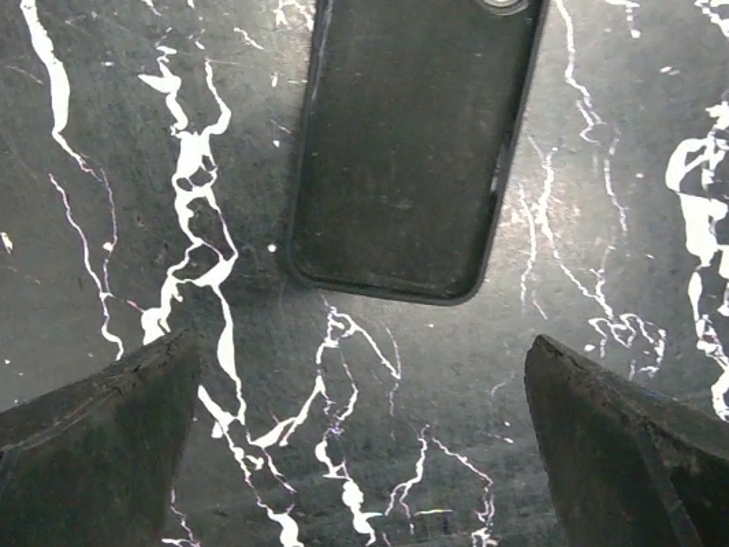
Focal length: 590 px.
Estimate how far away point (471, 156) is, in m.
0.219
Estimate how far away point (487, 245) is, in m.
0.228
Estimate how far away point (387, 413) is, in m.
0.250
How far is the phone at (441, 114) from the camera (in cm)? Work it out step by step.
Physical size ~ 7.7 cm
Edges: (307, 96), (518, 125)
Apparent size = sqrt((518 - 307)**2 + (125 - 96)**2) = 213 px
Distance from the camera = focal length * physical size / apparent size = 590 * 7.7 / 213 = 21.3 cm
